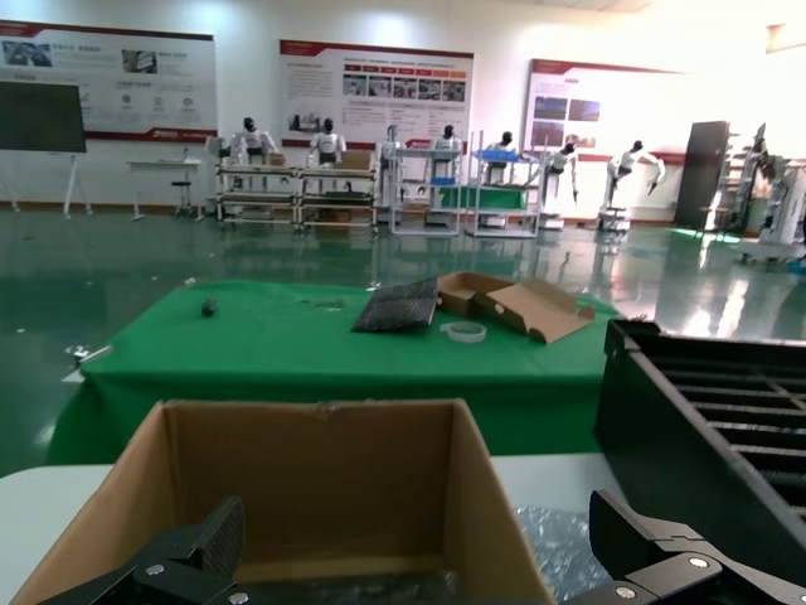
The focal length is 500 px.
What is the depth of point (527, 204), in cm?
712.7
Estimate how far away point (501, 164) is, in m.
7.209
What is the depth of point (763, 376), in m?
0.561
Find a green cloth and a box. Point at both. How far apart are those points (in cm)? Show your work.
Green cloth: pixel (278, 340), depth ≈ 100.5 cm
Box: pixel (535, 308), depth ≈ 118.8 cm
Gap in the image plane ≈ 57.6 cm
Depth gap = 118.8 − 100.5 = 18.3 cm
Total distance = √(gap in the image plane² + depth gap²) = √(57.6² + 18.3²) = 60.4 cm
